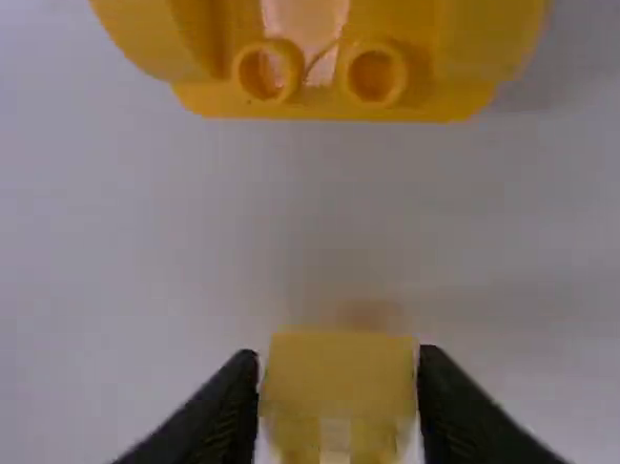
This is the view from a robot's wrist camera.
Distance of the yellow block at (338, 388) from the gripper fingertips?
0.4 in
